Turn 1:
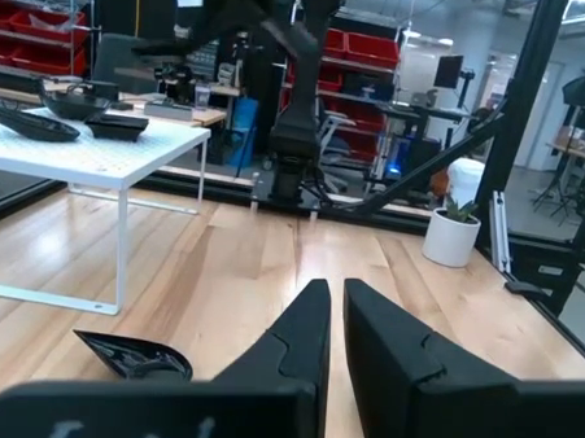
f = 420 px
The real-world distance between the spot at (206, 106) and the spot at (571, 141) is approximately 2.63 meters.
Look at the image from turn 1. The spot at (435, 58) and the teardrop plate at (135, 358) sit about 3.60 meters from each other.
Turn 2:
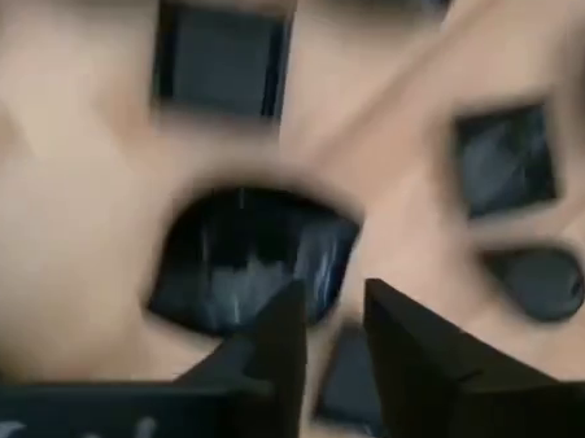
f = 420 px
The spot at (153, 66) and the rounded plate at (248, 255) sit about 0.10 meters from each other.
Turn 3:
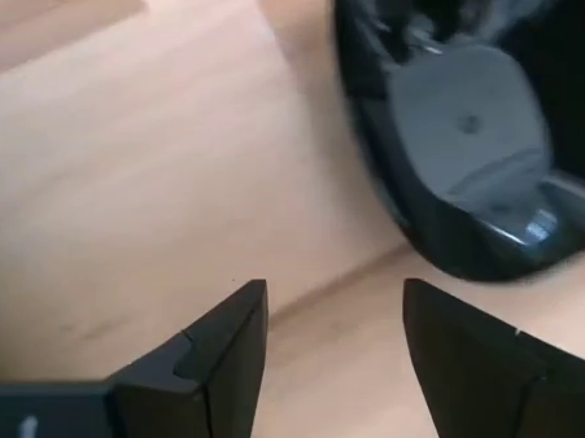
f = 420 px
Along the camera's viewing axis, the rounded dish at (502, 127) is 0.12 meters out.
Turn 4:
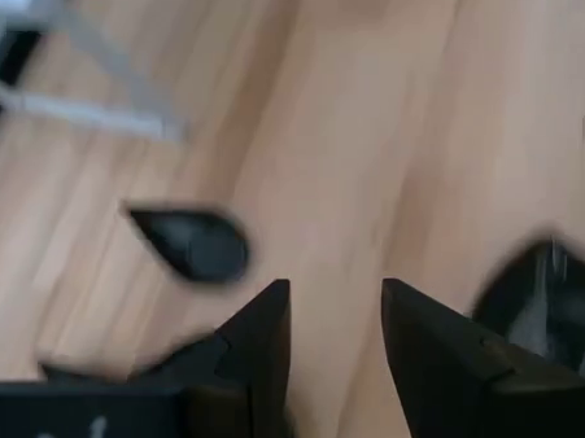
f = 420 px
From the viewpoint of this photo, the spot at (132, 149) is 0.33 meters away.
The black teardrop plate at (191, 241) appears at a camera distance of 0.27 meters.
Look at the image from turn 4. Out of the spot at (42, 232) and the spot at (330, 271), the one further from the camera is the spot at (42, 232).
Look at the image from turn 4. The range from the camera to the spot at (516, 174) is 0.24 meters.
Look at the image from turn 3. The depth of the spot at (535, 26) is 0.12 meters.
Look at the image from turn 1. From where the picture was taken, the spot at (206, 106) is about 2.72 meters away.
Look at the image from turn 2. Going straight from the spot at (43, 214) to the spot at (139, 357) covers 0.09 meters.
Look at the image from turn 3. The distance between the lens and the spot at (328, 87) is 0.13 meters.
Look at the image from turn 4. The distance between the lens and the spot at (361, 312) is 0.24 meters.
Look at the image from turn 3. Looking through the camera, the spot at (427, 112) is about 0.12 meters away.
